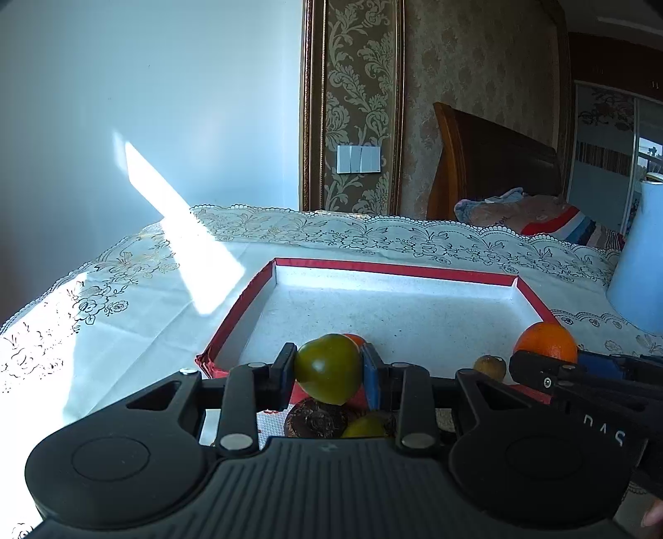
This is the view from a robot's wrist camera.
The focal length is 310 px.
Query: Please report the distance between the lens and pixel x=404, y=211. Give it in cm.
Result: 121.6
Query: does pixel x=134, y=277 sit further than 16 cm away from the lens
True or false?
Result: true
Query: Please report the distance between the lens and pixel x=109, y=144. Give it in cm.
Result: 60.4
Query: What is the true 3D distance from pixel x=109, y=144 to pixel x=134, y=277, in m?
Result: 0.500
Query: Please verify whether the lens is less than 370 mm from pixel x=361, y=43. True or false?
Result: false
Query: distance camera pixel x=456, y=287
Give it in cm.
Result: 35.7
